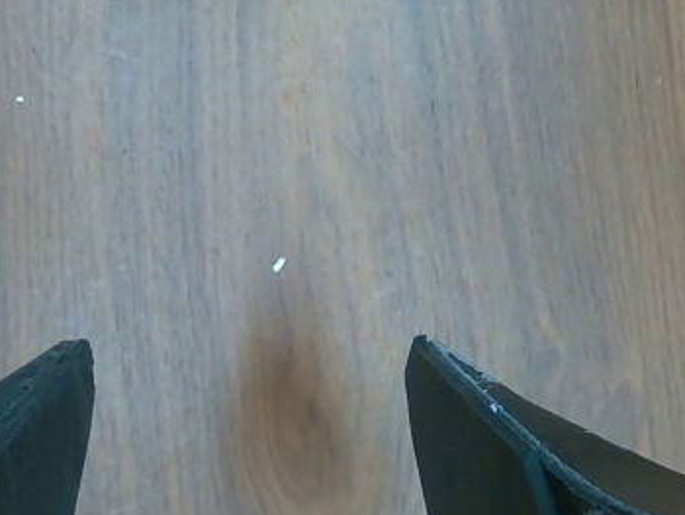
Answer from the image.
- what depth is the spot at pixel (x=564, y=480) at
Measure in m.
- 0.083 m
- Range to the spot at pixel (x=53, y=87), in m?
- 0.268 m
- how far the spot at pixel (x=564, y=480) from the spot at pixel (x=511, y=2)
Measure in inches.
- 9.2 in
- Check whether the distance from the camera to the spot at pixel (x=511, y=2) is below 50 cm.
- yes
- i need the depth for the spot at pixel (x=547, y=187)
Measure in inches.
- 11.0 in
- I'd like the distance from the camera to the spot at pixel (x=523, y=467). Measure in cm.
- 8.8 cm
